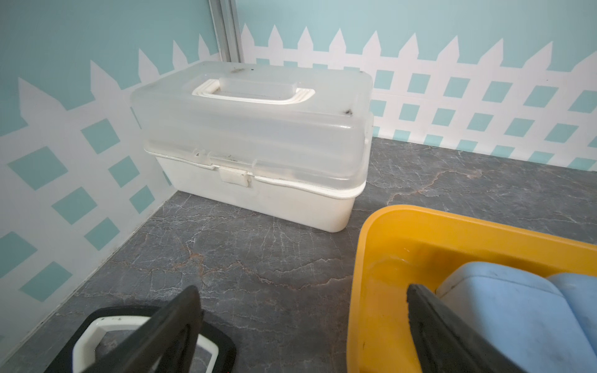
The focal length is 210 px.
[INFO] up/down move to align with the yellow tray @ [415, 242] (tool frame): 2.1 in down
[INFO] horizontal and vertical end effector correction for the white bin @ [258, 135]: 1.5 in to the left, 1.5 in up
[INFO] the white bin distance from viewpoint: 7.2 in
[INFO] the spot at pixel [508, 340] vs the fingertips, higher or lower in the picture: lower
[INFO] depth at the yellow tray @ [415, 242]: 8.0 in
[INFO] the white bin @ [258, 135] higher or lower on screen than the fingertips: higher
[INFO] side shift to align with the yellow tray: 4.4 in to the right
